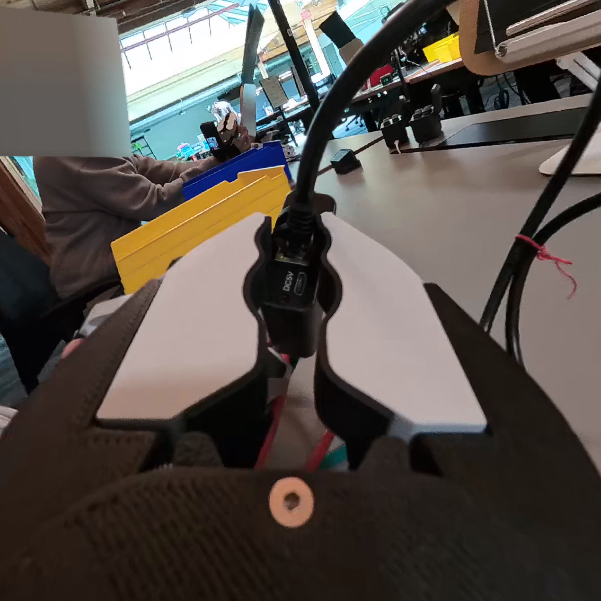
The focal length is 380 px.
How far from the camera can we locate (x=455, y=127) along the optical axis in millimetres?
718

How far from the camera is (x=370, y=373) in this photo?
7.7 centimetres

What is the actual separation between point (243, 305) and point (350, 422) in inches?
1.32

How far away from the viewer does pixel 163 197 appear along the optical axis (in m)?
1.073

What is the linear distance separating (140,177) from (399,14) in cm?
113.8

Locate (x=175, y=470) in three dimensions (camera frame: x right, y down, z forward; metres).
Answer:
(-0.018, 0.023, 0.060)

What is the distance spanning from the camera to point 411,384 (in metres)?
0.075

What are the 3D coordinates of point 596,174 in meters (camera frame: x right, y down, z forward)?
(0.285, -0.124, 0.358)

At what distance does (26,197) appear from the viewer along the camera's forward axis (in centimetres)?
162.4

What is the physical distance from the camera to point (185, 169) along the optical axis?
4.055 feet

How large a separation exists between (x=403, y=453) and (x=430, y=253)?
33.6cm

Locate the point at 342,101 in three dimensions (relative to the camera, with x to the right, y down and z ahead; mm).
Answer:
(10, -49, 86)

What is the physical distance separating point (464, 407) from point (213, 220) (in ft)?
1.649

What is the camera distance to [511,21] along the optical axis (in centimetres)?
32.4

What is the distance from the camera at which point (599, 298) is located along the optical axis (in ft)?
0.795

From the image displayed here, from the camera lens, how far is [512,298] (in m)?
0.182
